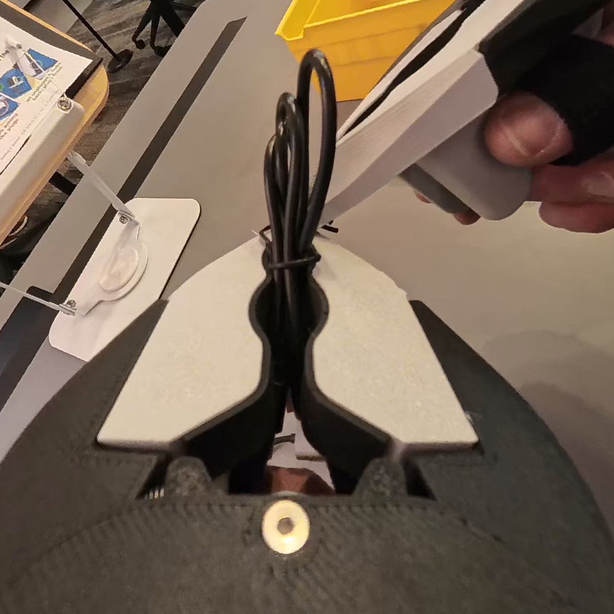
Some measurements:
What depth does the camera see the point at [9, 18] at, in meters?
0.321
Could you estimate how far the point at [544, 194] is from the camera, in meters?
0.149
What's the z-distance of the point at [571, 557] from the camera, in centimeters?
5.5
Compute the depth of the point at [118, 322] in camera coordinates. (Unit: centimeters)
43.1
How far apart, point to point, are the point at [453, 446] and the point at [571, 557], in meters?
0.018
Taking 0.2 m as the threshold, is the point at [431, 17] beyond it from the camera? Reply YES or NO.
YES
